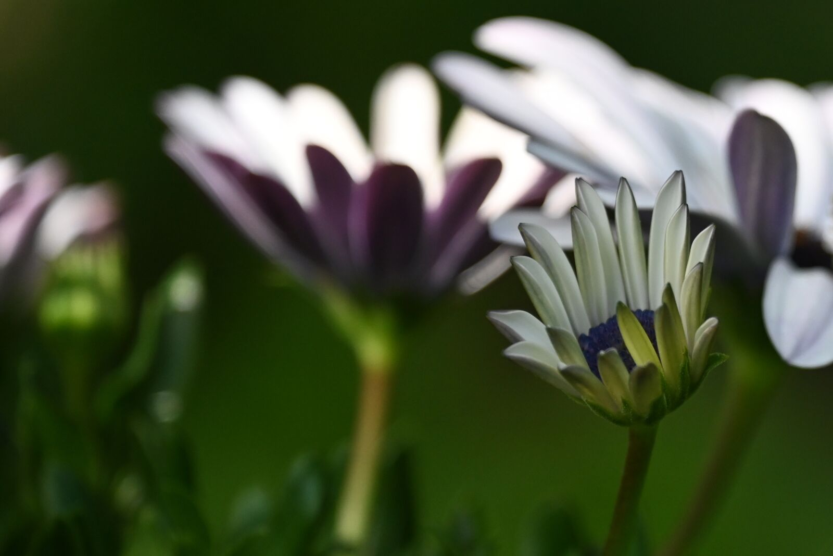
The white petal cluster at (617, 297) and the slender stalk at (363, 458): which of them is farther from the lens?
The slender stalk
How wide does the green flower stem at (369, 412) measure?
0.4 cm
I'm curious how long the white petal at (580, 70) is.
3.0 cm
Can you estimate how wide the white petal cluster at (617, 297) actually is?
2.3 cm
For my lab report, what is the width of the slender stalk at (363, 458)?
0.4 cm
The blurred purple flower at (358, 182) length?
5.5 cm
Report the point-to-point distance between the white petal at (580, 70) and the green flower stem at (369, 412).
5.7 cm
